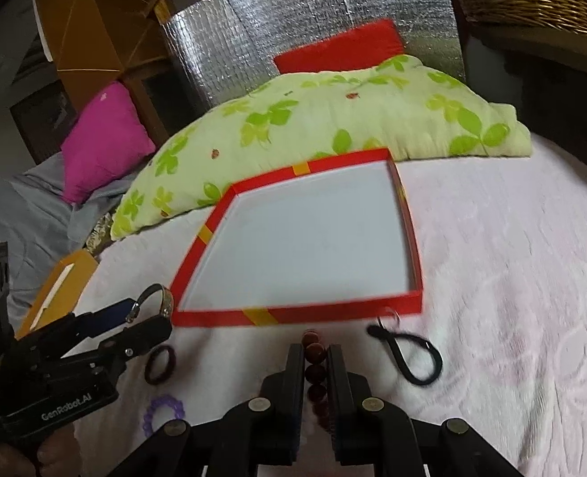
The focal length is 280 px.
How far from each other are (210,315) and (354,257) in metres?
0.154

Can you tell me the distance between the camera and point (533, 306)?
6.43 inches

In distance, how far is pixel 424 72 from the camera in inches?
18.54

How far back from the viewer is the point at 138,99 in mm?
785

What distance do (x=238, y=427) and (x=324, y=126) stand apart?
41.6 centimetres

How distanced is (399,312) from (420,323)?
0.020 m

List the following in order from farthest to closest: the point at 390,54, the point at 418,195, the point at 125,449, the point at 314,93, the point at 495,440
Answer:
the point at 390,54 → the point at 314,93 → the point at 418,195 → the point at 125,449 → the point at 495,440

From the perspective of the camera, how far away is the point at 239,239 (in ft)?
1.211

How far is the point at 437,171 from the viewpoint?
1.155 feet

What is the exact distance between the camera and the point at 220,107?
1.898ft

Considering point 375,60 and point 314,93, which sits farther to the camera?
point 375,60

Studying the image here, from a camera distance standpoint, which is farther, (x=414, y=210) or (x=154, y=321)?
(x=414, y=210)

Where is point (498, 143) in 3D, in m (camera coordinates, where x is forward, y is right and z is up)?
(0.319, 0.306, 0.162)

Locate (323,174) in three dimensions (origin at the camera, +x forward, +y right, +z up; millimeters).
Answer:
(420, 45, 100)

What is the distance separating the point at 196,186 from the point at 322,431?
451mm

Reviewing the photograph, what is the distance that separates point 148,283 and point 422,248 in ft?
1.265

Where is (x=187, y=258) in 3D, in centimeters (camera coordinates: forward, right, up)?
(33.7, -13.7, -2.3)

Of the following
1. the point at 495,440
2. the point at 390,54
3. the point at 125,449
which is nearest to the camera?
the point at 495,440

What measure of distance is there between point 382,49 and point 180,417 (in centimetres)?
96.3

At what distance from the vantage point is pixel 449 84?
0.424 metres

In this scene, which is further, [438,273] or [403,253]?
[403,253]

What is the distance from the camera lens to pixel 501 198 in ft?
0.896

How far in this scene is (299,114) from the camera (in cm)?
42.4
